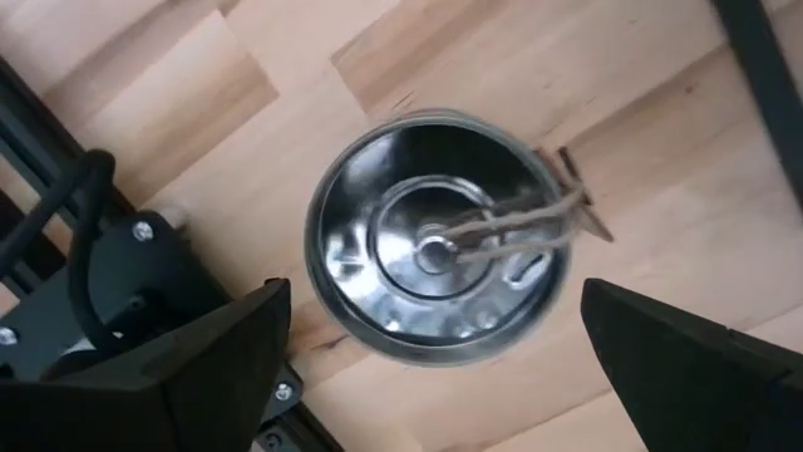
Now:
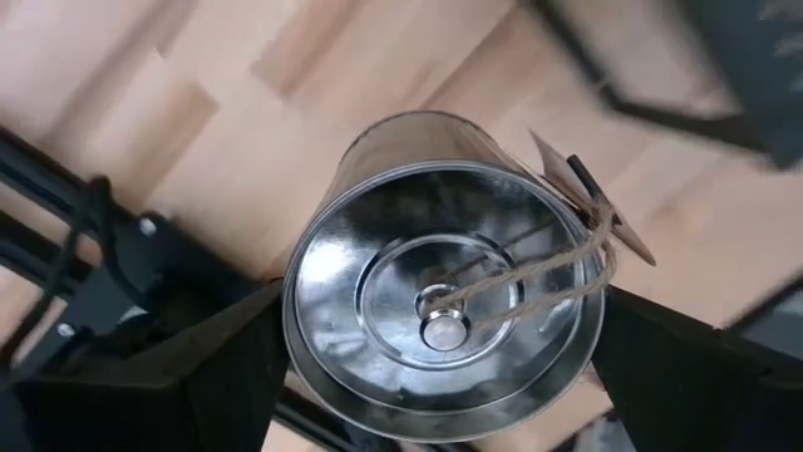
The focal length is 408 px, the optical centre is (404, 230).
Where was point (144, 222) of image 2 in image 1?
[141, 225]
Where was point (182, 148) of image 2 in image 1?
[216, 140]
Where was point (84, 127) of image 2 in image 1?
[103, 85]
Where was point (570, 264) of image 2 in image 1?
moved
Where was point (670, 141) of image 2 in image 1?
out of view
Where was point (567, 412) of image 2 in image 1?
out of view
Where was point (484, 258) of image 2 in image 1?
moved
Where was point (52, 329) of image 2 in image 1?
out of view
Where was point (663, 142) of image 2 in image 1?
out of view
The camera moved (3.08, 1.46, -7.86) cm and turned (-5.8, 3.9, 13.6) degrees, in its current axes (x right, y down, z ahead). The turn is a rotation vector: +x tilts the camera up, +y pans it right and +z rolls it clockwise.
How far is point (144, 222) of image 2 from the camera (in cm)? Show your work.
In image 1: (141, 225)
Lens distortion: small
Without the rotation = (141, 225) rotated by (5.8, -3.9, -13.6) degrees = (102, 251)
Parallax in x = 102 - 144 = -42 px
Pixels from centre = 102 - 404 = -302 px
Depth = (focal length × move right - pixels from centre × move ahead) / parallax = (408 × 3.08 - (-302) × (-7.86)) / (-42) = (1256.64 - 2373.72) / (-42) = -1117.08 / (-42) = 26.6 cm
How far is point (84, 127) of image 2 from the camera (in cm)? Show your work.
In image 1: (103, 85)
Lens distortion: small
Without the rotation = (103, 85) rotated by (5.8, -3.9, -13.6) degrees = (12, 114)
Parallax in x = 12 - 84 = -72 px
Pixels from centre = 12 - 404 = -392 px
Depth = (focal length × move right - pixels from centre × move ahead) / parallax = (408 × 3.08 - (-392) × (-7.86)) / (-72) = (1256.64 - 3081.12) / (-72) = -1824.48 / (-72) = 25.3 cm
